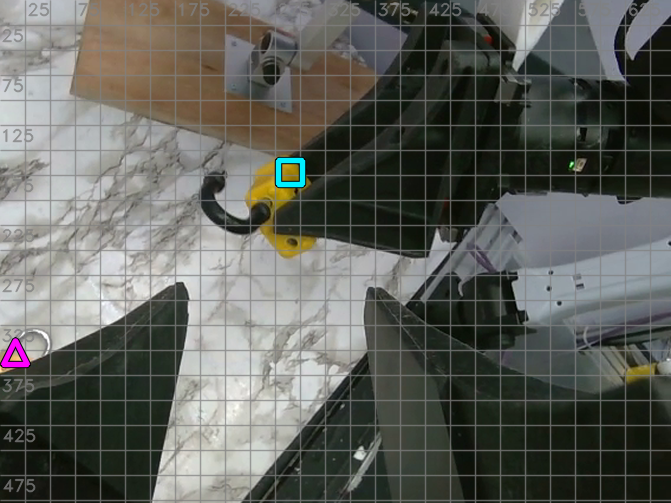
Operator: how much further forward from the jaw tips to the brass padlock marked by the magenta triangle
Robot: 9.4 centimetres along the approach axis.
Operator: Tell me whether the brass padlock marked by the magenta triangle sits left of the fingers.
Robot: yes
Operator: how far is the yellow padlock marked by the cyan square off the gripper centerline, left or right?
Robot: For the yellow padlock marked by the cyan square: 0.3 centimetres to the right.
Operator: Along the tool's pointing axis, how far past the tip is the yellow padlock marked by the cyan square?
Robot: That'd be 11.1 centimetres.
